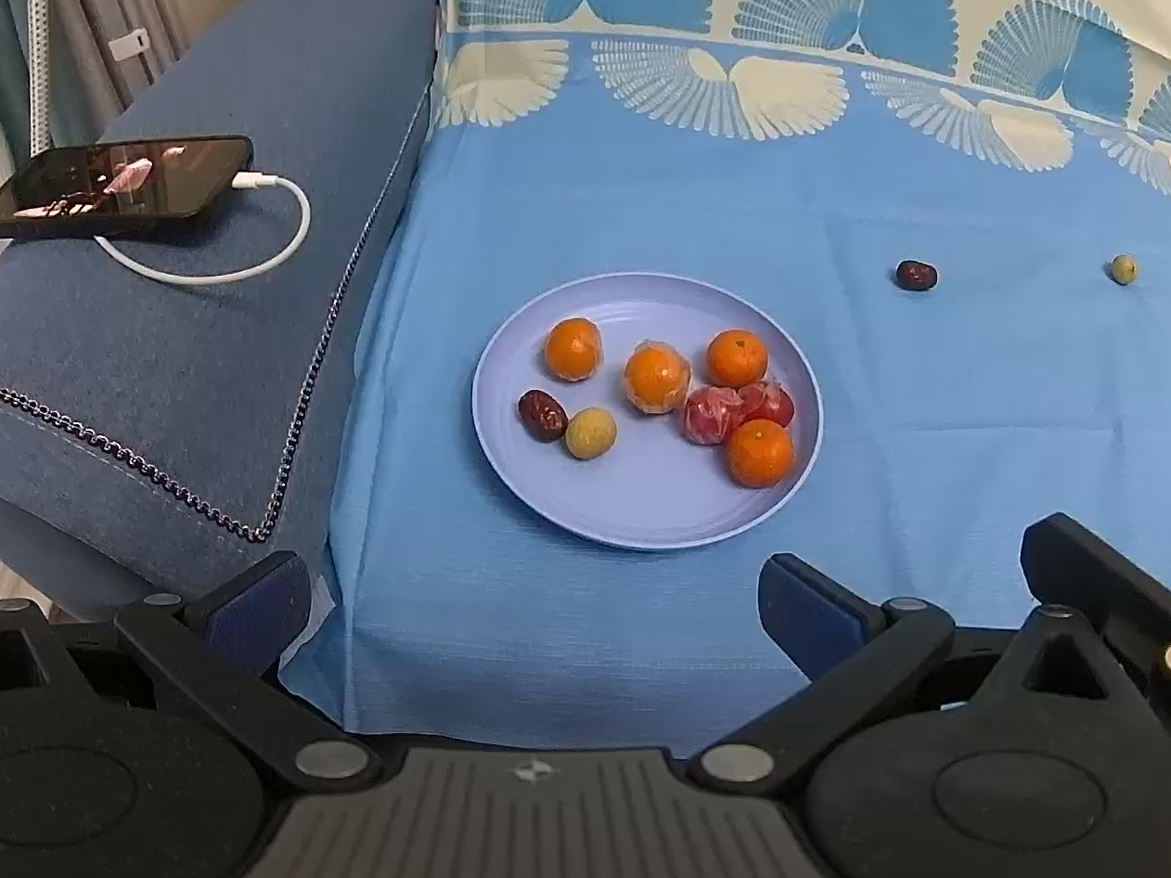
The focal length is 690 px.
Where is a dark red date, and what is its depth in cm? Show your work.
Position in the image: (542, 415)
Edge pixels: (521, 395), (562, 436)
Apparent size = √((562 − 521)² + (436 − 395)²) = 58 px
Physical size ≈ 3.3 cm
Depth = focal length × physical size ÷ apparent size = 690 × 3.3 ÷ 58 = 39.3 cm
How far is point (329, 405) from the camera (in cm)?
38.4
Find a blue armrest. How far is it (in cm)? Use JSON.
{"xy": [208, 329], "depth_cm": 29.4}
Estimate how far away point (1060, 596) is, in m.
0.10
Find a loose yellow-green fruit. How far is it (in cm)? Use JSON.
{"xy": [1124, 269], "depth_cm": 45.0}
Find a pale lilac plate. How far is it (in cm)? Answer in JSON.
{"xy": [653, 515], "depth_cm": 36.1}
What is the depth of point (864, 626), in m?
0.10
